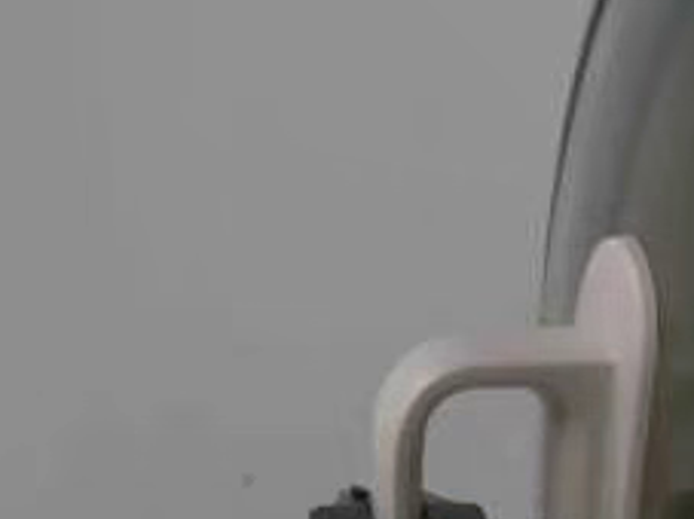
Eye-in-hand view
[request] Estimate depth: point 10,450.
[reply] 49.1 centimeters
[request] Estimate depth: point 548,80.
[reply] 49.1 centimeters
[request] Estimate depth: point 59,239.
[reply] 48.4 centimeters
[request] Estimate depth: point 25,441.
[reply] 49.1 centimeters
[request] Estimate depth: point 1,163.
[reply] 48.0 centimeters
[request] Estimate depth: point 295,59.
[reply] 48.3 centimeters
